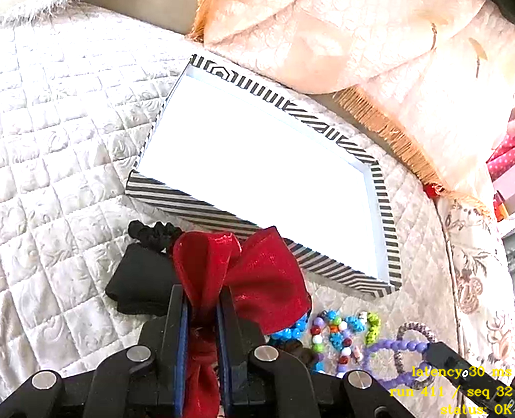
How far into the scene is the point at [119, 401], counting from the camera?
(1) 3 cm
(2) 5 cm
(2) 5 cm
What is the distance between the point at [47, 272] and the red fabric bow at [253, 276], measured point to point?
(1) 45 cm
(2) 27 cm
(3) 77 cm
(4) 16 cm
(4) 16 cm
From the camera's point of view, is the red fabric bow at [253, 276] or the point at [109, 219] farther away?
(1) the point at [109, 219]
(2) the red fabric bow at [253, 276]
(1) the point at [109, 219]
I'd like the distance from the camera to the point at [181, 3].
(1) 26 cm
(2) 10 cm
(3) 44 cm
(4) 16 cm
(3) 44 cm
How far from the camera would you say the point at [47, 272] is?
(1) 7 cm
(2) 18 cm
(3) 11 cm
(2) 18 cm
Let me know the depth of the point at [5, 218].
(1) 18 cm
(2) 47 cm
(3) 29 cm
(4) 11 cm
(1) 18 cm
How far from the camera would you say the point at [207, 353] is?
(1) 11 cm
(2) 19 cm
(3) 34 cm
(1) 11 cm
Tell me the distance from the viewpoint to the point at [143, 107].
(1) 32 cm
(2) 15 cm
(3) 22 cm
(1) 32 cm
